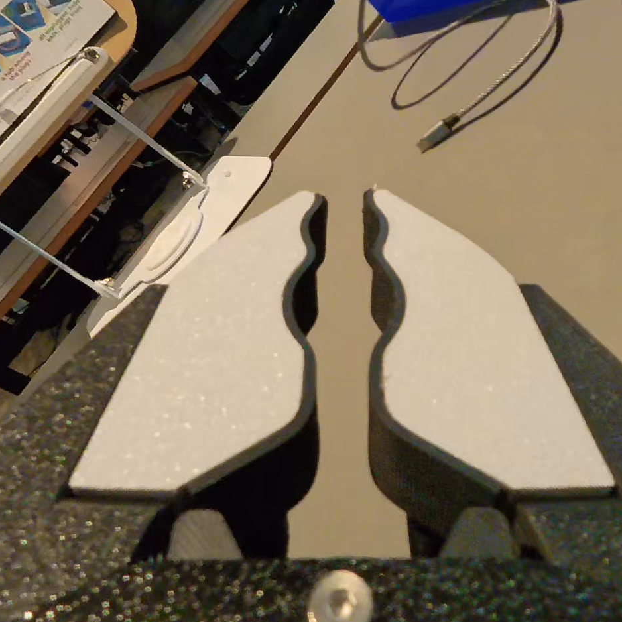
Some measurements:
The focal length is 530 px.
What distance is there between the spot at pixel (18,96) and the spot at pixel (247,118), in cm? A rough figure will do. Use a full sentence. Between the spot at pixel (18,96) and the spot at pixel (247,118), the distance is 24 cm.
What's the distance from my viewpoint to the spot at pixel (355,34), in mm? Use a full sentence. Looking through the camera, the spot at pixel (355,34) is about 524 mm away.
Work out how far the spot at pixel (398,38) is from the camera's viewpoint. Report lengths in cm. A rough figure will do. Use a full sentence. The estimated depth of the spot at pixel (398,38) from the camera is 44 cm.
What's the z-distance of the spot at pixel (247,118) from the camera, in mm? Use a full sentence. The distance between the lens and the spot at pixel (247,118) is 616 mm.
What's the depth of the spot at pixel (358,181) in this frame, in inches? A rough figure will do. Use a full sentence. Looking through the camera, the spot at pixel (358,181) is about 14 in away.
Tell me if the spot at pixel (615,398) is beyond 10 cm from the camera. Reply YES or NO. NO
